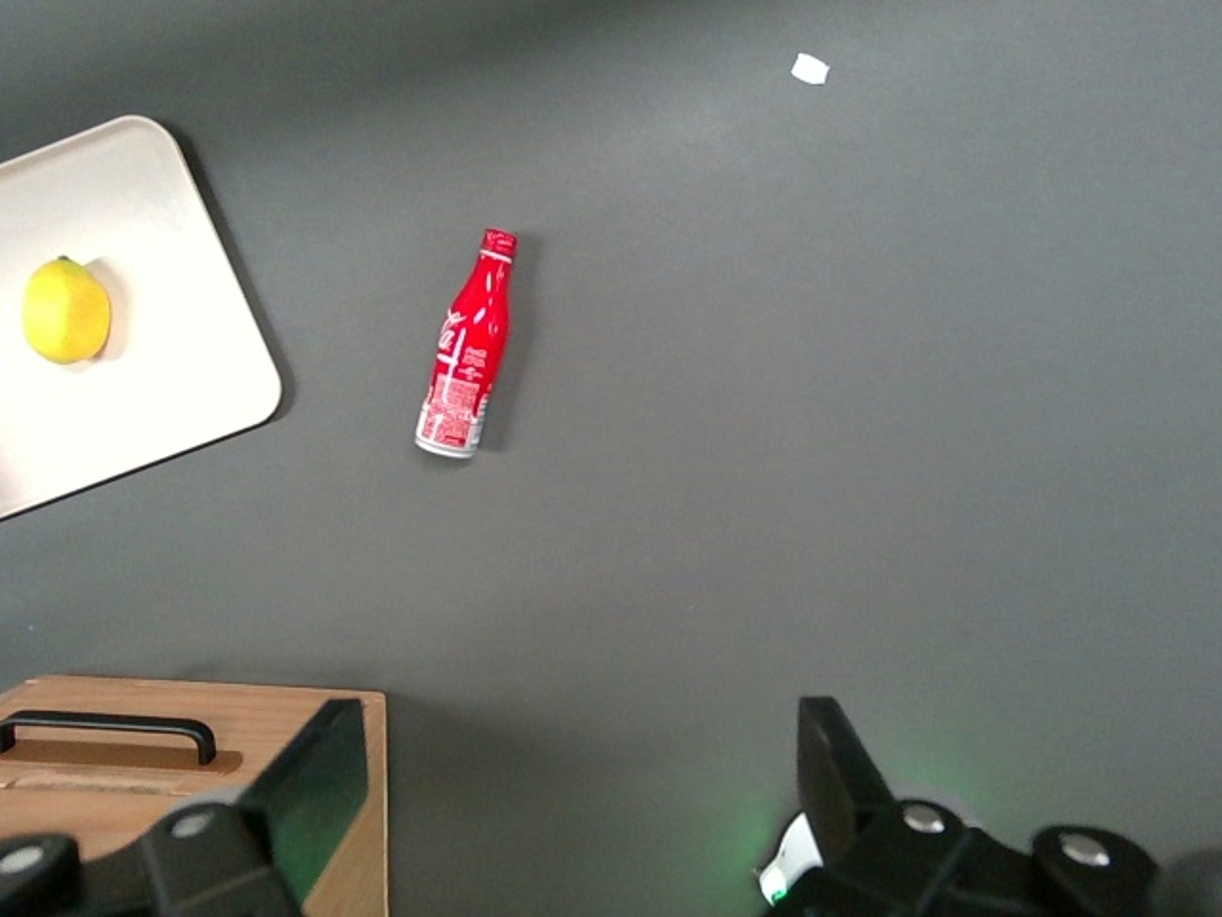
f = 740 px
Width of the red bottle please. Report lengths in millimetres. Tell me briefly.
It measures about 52 millimeters.
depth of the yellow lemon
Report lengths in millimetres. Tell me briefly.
That's 576 millimeters.
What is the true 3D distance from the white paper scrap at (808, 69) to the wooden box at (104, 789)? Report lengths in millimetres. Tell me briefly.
Around 757 millimeters.
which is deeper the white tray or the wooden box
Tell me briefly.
Probably the white tray.
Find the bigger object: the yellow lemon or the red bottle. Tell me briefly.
Looks like the red bottle.
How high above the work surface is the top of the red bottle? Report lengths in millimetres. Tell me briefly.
Its top is 39 millimeters up.
